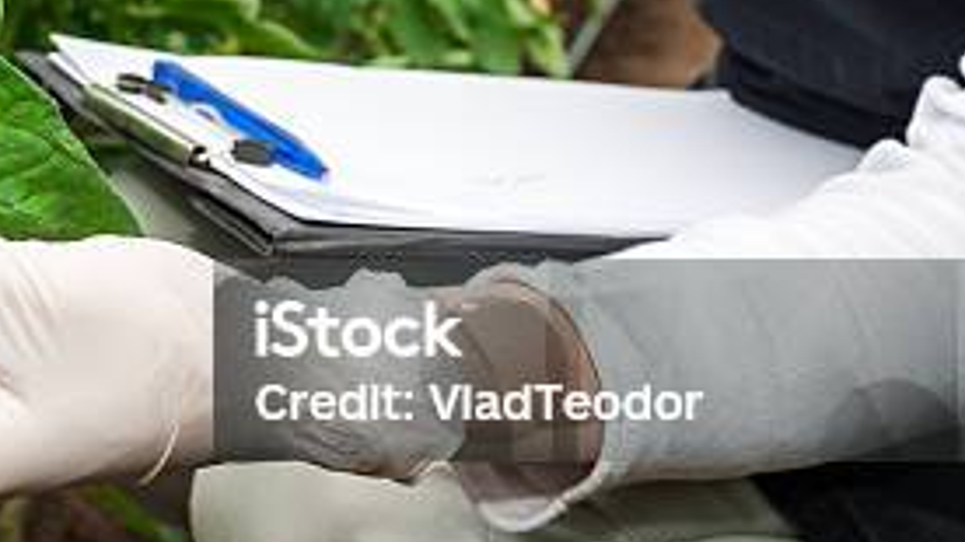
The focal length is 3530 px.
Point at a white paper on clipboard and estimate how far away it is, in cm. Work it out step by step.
Pixel: (491, 148)
Edge pixels: (50, 57), (847, 169)
Size in the image = √((847 − 50)² + (169 − 57)²) = 805 px
Real size ≈ 28.2 cm
Depth = focal length × real size / size in the image = 3530 × 28.2 / 805 = 123.7 cm
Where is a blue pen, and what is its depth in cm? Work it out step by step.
Pixel: (239, 117)
Edge pixels: (155, 64), (323, 173)
Size in the image = √((323 − 155)² + (173 − 64)²) = 200 px
Real size ≈ 6.8 cm
Depth = focal length × real size / size in the image = 3530 × 6.8 / 200 = 120.0 cm
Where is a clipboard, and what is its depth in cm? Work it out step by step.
Pixel: (323, 239)
Edge pixels: (15, 57), (645, 239)
Size in the image = √((645 − 15)² + (239 − 57)²) = 656 px
Real size ≈ 20.2 cm
Depth = focal length × real size / size in the image = 3530 × 20.2 / 656 = 108.7 cm
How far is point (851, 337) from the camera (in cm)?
101.7
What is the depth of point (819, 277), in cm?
101.4
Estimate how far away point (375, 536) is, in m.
1.081
